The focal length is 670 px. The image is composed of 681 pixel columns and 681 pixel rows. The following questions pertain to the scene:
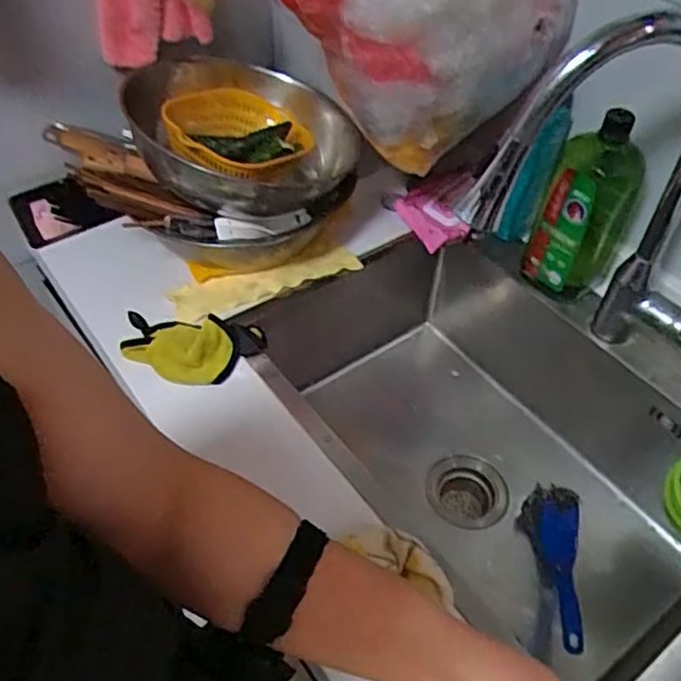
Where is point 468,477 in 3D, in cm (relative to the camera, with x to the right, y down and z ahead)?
(18.3, 19.5, 94.9)

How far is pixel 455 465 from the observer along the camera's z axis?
0.95 meters

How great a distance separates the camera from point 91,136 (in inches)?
35.35

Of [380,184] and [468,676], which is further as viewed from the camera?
[380,184]

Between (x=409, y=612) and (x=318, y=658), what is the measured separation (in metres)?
0.06

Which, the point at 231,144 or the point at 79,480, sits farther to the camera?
the point at 231,144

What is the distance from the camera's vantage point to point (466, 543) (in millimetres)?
885

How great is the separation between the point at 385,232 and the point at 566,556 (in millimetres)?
505

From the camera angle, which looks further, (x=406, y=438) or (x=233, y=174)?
(x=406, y=438)

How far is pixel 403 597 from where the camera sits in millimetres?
419

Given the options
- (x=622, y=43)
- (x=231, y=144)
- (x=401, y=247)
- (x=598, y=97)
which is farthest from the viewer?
(x=401, y=247)

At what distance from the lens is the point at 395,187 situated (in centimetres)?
99.1

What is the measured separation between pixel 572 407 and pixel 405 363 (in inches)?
10.37

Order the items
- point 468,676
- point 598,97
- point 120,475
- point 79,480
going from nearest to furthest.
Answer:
point 79,480 < point 120,475 < point 468,676 < point 598,97

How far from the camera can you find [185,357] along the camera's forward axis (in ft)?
2.60

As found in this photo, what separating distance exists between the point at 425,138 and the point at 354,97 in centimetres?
10.5

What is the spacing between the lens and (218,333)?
2.628 ft

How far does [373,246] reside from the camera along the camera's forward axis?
3.154ft

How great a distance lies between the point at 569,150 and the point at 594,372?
294 millimetres

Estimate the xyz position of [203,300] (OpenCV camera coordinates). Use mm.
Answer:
(-181, -54, 881)

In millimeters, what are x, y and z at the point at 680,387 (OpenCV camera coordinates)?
(410, 57, 803)

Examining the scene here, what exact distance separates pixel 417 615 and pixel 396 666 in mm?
32

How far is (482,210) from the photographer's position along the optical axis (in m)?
0.63
